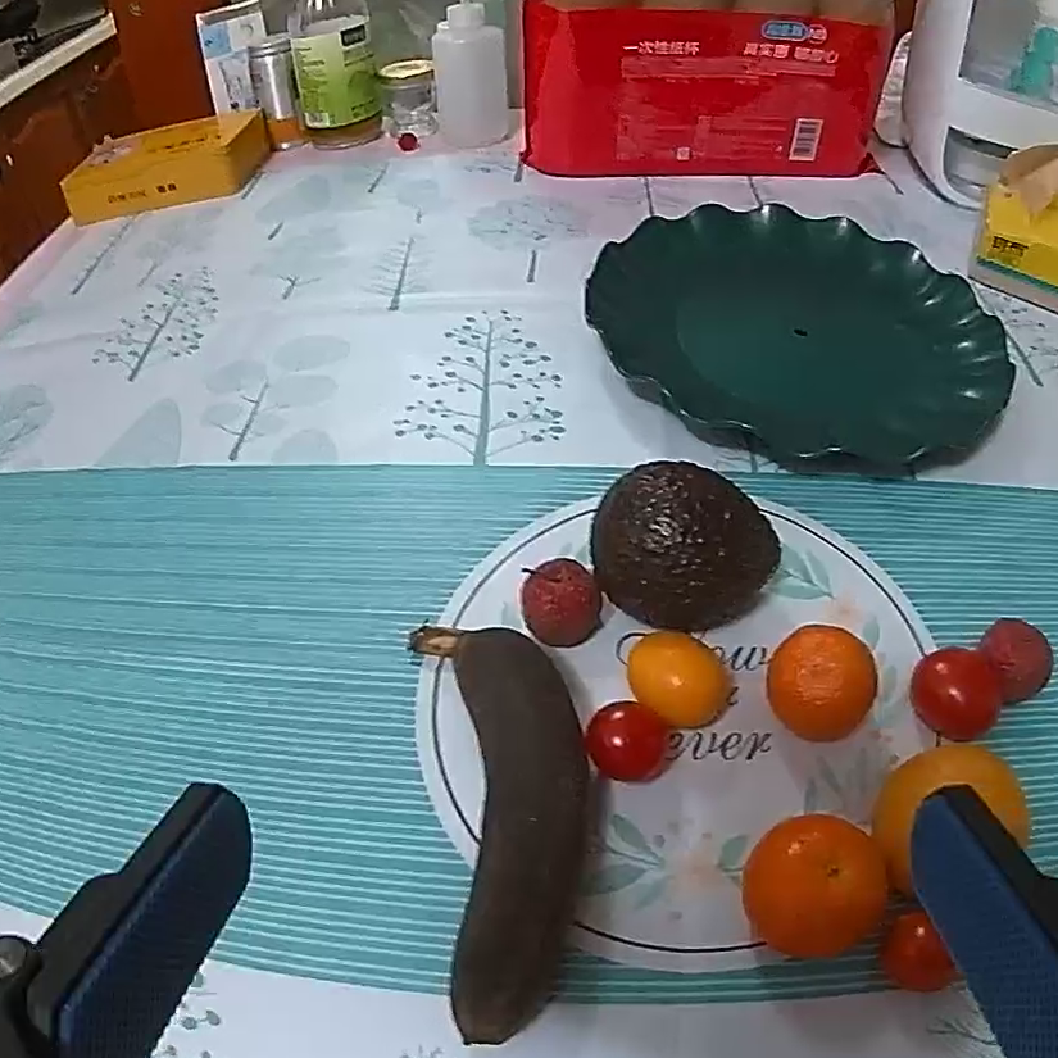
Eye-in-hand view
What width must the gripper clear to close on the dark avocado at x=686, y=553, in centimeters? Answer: 7 centimeters
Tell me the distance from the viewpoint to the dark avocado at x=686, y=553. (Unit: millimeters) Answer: 271 millimeters
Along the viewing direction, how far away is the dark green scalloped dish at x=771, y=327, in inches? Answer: 16 inches
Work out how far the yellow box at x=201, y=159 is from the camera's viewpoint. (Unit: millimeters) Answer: 549 millimeters
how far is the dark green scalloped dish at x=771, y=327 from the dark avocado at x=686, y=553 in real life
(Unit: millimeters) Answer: 209 millimeters
